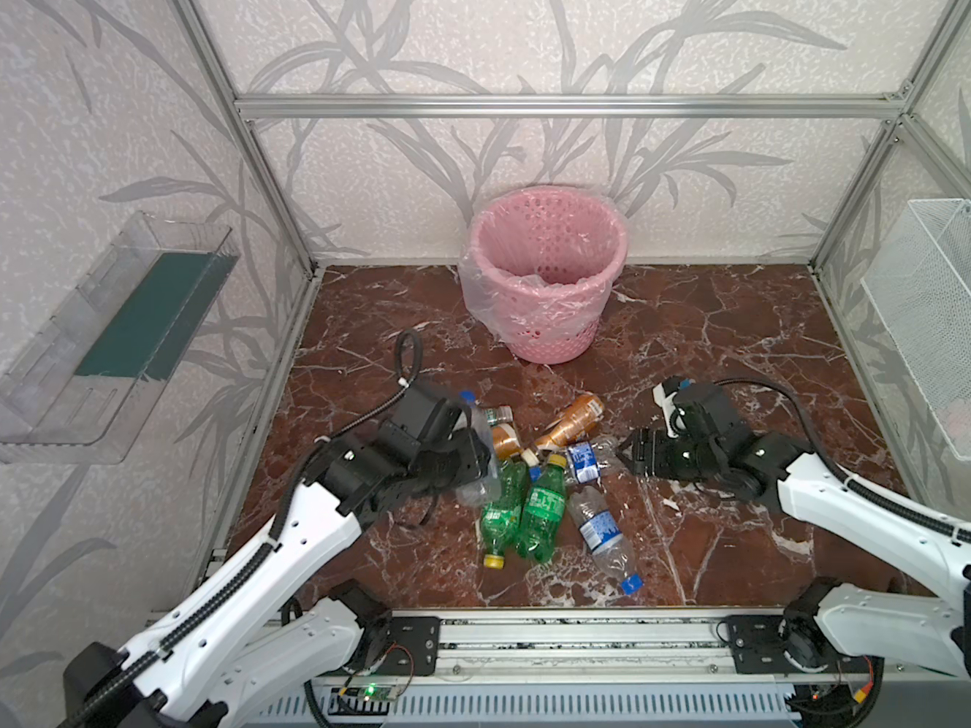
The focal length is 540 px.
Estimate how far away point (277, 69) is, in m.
0.935
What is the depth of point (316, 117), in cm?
101.0
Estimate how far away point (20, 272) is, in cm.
59.1
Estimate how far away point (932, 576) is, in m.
0.460
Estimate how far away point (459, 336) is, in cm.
110.7
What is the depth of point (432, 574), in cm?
81.4
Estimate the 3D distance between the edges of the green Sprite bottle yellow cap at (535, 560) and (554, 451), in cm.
16.6
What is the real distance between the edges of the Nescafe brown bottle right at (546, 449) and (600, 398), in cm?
12.6
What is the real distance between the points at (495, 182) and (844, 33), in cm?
67.3
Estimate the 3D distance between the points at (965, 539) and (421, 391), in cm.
51.1
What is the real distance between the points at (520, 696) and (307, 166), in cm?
98.9
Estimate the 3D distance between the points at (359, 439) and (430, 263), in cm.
75.3
